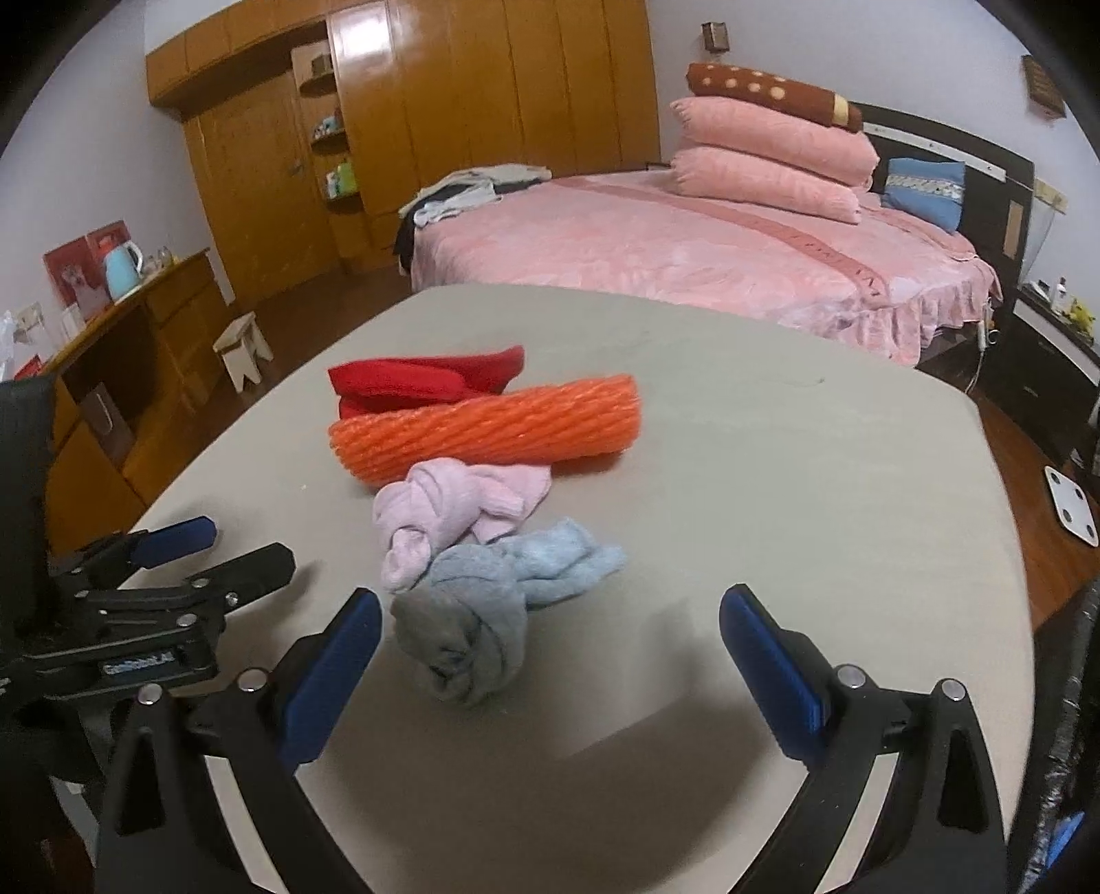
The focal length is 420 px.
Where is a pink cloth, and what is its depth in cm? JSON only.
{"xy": [447, 509], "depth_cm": 15.8}
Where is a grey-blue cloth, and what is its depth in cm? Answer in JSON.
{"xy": [468, 633], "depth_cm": 11.5}
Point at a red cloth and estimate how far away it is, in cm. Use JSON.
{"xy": [425, 378], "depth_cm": 18.1}
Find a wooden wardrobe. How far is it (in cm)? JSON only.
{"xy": [481, 124], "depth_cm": 212.7}
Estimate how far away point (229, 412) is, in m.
1.439
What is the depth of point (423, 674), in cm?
12.3
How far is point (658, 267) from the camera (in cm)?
54.0
